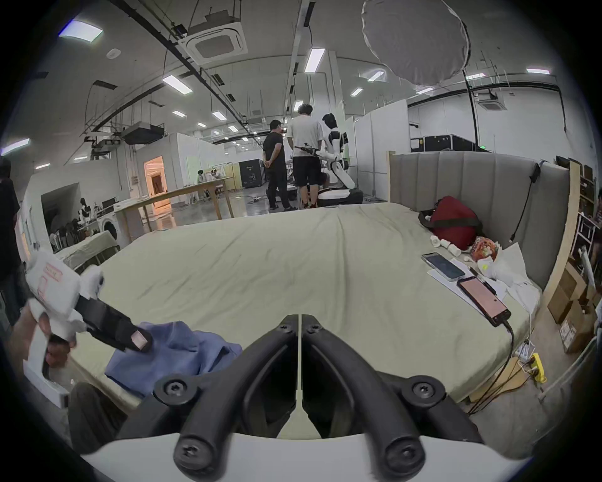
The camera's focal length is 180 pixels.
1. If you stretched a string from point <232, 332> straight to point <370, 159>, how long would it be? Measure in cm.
370.4 cm.
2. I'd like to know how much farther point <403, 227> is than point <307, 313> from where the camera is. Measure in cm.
36.4 cm.
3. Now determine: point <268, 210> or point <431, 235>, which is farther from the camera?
Point <268, 210>.
